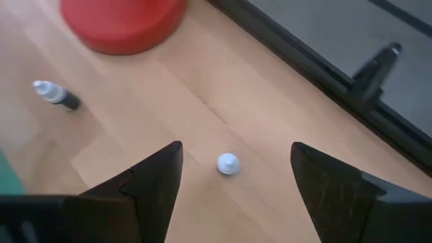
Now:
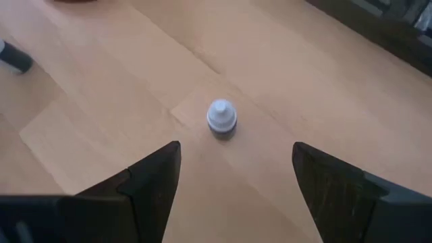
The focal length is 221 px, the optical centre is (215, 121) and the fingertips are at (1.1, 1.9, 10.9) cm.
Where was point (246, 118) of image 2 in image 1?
[245, 162]
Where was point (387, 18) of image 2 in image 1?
[351, 96]
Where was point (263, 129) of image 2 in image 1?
[258, 171]
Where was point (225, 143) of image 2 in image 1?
[228, 180]
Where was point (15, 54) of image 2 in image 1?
[70, 98]
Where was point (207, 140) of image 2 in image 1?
[215, 176]
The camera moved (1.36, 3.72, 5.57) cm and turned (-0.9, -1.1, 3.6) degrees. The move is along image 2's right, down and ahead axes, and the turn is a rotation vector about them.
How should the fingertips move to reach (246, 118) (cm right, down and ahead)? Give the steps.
Match in image 1: (245, 162)
Lens distortion: small
Without the rotation = (245, 162) rotated by (0.9, 1.1, -3.6) degrees = (252, 156)
Disparity in y = 156 - 118 = 38 px
Pixels from centre = 156 - 121 = 35 px
Depth = (focal length * move down - pixels from centre * move ahead) / disparity = (221 * 3.72 - 35 * 5.57) / 38 = (822.12 - 194.95) / 38 = 627.17 / 38 = 16.5 cm
Right of the camera = (x - centre x) * depth / focal length = (246 - 215) * 16.5 / 221 = 2.3 cm
Down from the camera = (y - centre y) * depth / focal length = (118 - 121) * 16.5 / 221 = -0.2 cm
Offset = (right, down, depth) - fingertips = (2.3, -0.2, 16.5) - (1.1, 1.9, 10.9) = (1.2, -2.1, 5.6) cm
Between the fingers? no
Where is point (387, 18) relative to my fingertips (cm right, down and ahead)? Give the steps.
Match in image 1: (351, 96)
Lens distortion: small
Without the rotation = (351, 96) rotated by (0.9, 1.1, -3.6) degrees = (355, 83)
Disparity in y = 83 - 18 = 65 px
Pixels from centre = 83 - 121 = -38 px
Depth = (focal length * move down - pixels from centre * move ahead) / disparity = (221 * 3.72 - (-38) * 5.57) / 65 = (822.12 - (-211.66)) / 65 = 1033.78 / 65 = 15.9 cm
Right of the camera ~ 12.6 cm
Down from the camera ~ -7.5 cm
Offset = (right, down, depth) - fingertips = (12.6, -7.5, 15.9) - (1.1, 1.9, 10.9) = (11.5, -9.4, 5.0) cm
Between the fingers? no
